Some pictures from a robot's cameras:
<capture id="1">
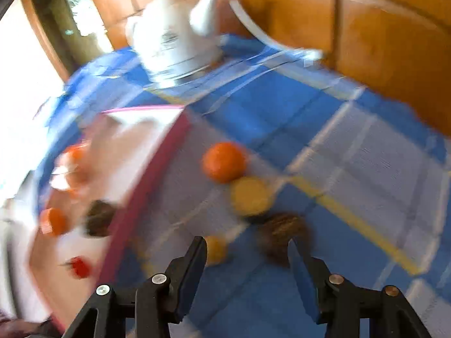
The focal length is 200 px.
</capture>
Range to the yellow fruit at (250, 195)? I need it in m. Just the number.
0.159
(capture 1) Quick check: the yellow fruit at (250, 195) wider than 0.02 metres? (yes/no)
yes
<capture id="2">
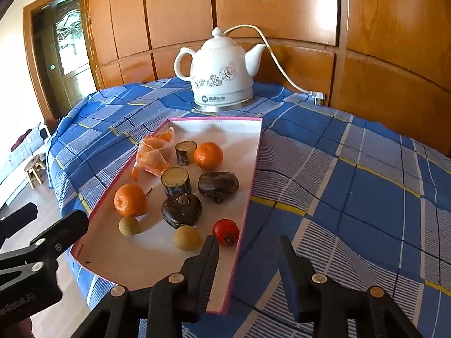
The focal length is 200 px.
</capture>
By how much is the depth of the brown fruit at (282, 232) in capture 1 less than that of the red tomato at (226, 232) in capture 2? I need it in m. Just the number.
0.036
